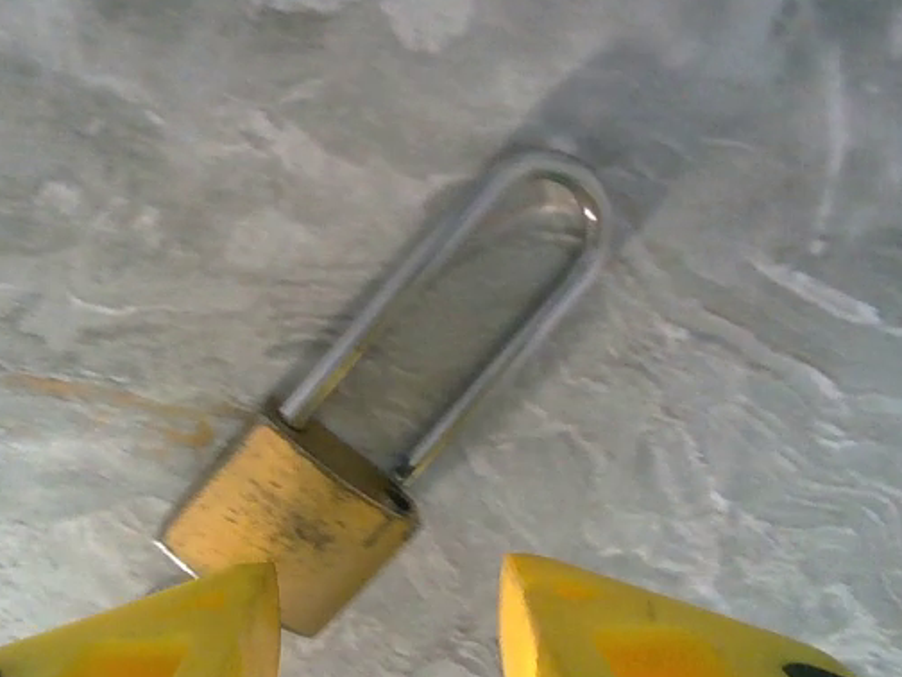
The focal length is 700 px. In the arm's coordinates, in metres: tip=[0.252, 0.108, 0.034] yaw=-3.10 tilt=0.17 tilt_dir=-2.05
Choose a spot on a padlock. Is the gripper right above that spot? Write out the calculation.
Padlock: pixel (292, 516)
Spot straight below the gripper: (384, 539)
Error right in the picture: about -0.014 m
Error up in the picture: about 0.004 m
Picture right, in the arm's axes = (cos(yaw), sin(yaw)) = (cos(-3.10), sin(-3.10)) = (-0.999, -0.042)
Picture up, in the arm's axes = (-sin(yaw), cos(yaw)) = (0.042, -0.999)
Move = error right * picture right + error up * picture up = -0.014 * (-0.999, -0.042) + 0.004 * (0.042, -0.999) = (0.014, -0.003) m
Target = tip + move = (0.252, 0.108) + (0.014, -0.003) = (0.266, 0.105) m
Length of the move = sqrt(0.014^2 + (-0.003)^2) = 0.014 m
Lined up (within 0.02 m)? 0.014 < 0.02, so yes
